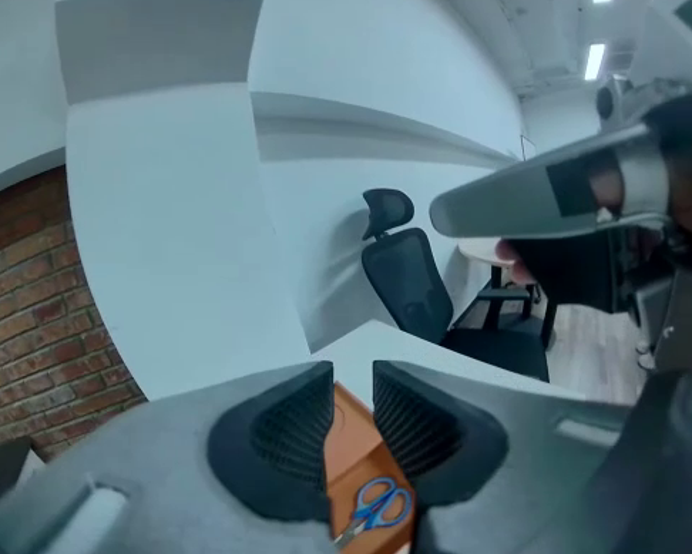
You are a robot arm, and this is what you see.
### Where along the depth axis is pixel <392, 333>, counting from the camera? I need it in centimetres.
61.9cm

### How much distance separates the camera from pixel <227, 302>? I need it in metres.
0.454m

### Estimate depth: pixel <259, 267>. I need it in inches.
19.2in

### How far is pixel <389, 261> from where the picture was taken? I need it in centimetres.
77.7cm

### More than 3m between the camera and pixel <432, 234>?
no

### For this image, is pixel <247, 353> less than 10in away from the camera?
no

